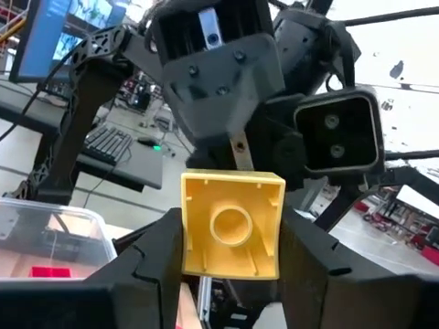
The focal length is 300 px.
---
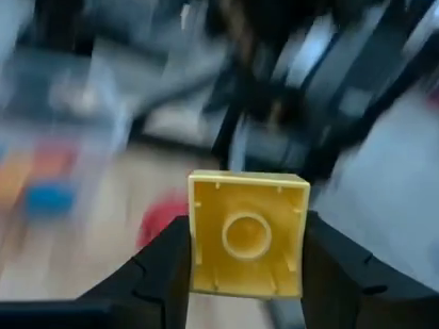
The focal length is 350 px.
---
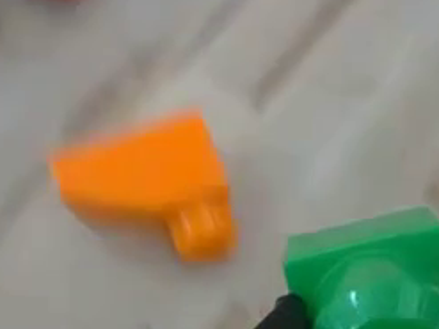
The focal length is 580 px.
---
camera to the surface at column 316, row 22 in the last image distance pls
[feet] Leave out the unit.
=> 1.0
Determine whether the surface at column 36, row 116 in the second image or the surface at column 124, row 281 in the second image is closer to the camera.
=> surface at column 124, row 281 in the second image
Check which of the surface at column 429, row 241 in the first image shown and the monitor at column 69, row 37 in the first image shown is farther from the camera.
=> surface at column 429, row 241 in the first image shown
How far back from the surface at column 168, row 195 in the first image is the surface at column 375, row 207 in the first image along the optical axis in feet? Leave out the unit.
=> 5.6
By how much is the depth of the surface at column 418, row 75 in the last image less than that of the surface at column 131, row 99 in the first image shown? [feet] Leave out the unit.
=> 13.7
